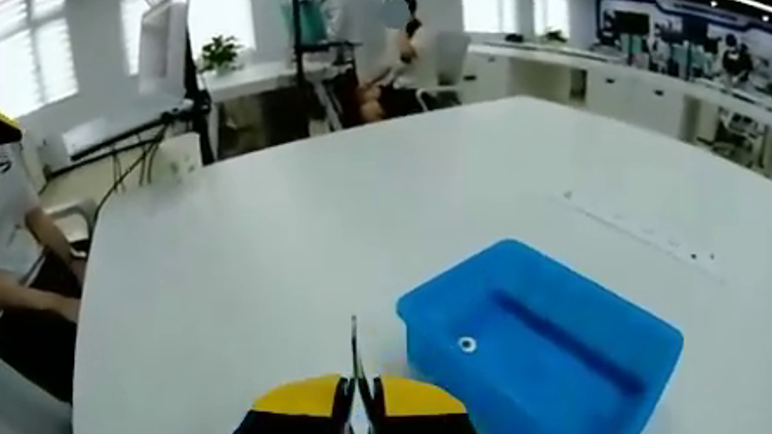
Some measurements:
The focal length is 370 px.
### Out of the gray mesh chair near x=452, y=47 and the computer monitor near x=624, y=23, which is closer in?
The gray mesh chair.

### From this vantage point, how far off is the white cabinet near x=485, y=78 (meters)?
About 2.989 m.

